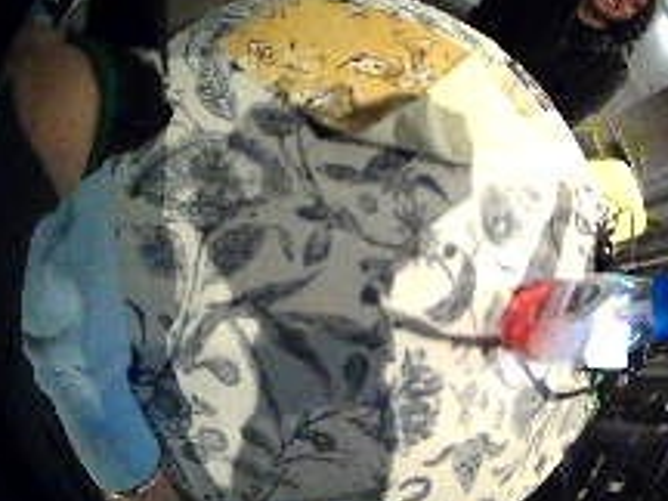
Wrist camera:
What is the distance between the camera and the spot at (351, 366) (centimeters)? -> 18.0 cm
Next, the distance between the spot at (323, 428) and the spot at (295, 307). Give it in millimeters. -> 98 mm
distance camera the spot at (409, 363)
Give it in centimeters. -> 18.8 cm
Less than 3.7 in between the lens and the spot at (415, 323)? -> no
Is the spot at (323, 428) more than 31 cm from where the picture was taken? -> no
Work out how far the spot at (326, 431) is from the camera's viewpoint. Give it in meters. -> 0.166 m
